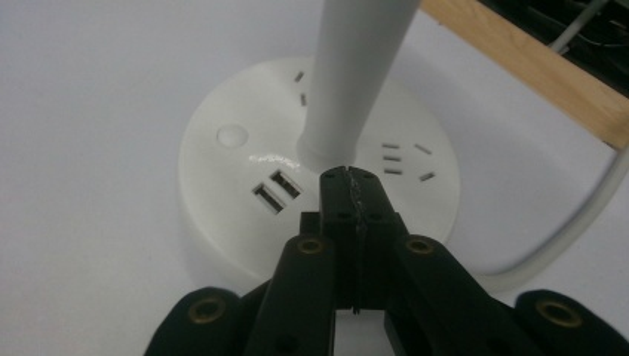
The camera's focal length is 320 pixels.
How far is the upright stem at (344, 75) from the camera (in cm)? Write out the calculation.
Actual size: about 2.0 cm
Endpoints: (315, 63), (379, 90)
Apparent size = sqrt((379 - 315)^2 + (90 - 63)^2) = 69 px
Distance from the camera = focal length * actual size / apparent size = 320 * 2.0 / 69 = 9.3 cm
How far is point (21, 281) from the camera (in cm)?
11.9
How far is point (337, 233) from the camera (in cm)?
7.8
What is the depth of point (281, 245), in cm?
10.9
